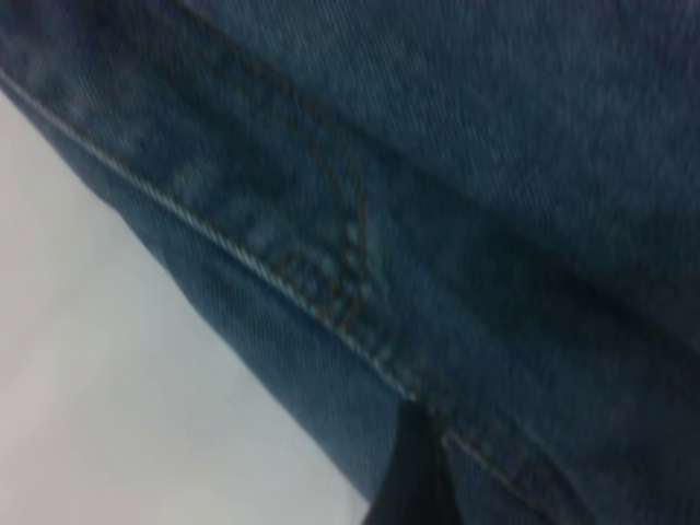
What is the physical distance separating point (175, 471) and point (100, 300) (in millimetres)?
61

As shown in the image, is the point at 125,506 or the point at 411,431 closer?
the point at 411,431

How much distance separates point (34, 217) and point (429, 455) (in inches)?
7.06

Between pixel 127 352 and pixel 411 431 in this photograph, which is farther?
pixel 127 352

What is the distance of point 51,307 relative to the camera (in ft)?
0.74

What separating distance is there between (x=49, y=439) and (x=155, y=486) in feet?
0.13

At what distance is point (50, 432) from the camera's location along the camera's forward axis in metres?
0.22

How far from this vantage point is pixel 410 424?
0.364 ft

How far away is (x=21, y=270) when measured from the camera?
22.8 centimetres

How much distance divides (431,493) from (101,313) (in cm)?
16.0

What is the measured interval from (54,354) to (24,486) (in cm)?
4.4

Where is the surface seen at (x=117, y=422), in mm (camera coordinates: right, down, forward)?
(-73, 50, 217)

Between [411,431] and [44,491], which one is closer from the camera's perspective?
[411,431]

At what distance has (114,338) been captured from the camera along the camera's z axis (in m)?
0.22

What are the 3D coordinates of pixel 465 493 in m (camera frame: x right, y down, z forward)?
(0.028, 0.052, 0.154)

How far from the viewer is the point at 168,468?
21.2 centimetres

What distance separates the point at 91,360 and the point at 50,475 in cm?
4.0

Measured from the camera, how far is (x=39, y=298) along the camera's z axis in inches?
8.89

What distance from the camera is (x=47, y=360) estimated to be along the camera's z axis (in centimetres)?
22.4

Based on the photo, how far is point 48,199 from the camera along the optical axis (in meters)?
0.23

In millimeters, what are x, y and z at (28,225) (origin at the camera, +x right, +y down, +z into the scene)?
(-107, -14, 228)
